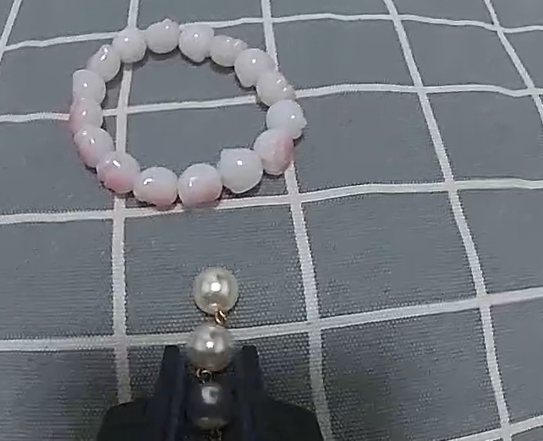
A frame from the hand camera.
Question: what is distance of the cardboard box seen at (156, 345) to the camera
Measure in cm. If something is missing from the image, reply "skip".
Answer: skip

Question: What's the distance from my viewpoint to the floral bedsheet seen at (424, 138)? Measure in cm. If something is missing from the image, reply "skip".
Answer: skip

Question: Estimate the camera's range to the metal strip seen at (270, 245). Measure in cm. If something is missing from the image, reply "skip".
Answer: skip

